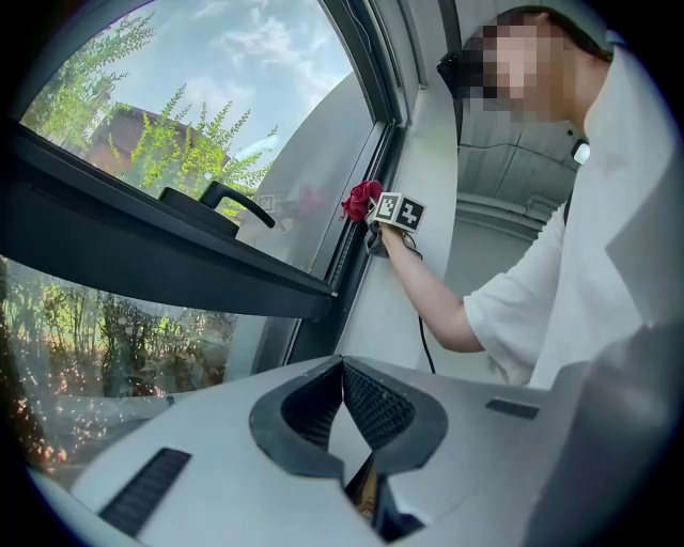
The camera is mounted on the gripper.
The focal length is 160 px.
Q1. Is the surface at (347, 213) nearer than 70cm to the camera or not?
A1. yes

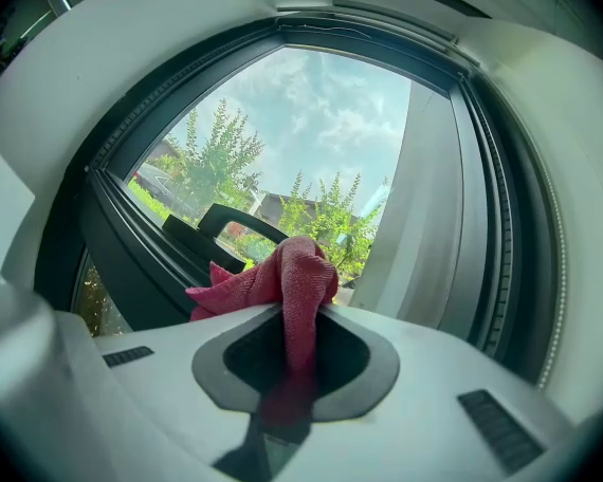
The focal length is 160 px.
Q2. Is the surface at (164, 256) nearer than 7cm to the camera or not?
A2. no

